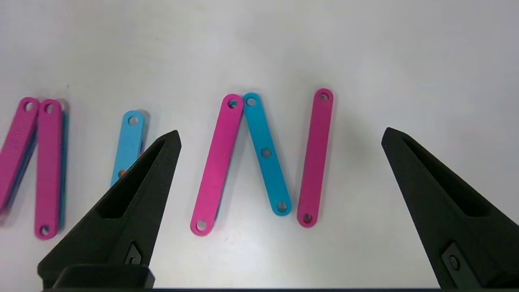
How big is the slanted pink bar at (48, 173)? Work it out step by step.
Real span: about 12.8 cm
Opposite edges: (46, 239), (51, 100)
Span in the image = sqrt((51 - 46)^2 + (239 - 100)^2) = 139 px
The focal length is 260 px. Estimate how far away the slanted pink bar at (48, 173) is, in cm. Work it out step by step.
Distance = focal length * real span / span in the image = 260 * 12.8 / 139 = 23.9 cm
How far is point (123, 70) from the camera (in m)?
0.26
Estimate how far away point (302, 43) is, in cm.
25.8
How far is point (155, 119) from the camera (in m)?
0.25
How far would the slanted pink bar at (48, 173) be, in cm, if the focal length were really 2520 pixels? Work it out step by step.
Distance = focal length * real span / span in the image = 2520 * 12.8 / 139 = 232.1 cm
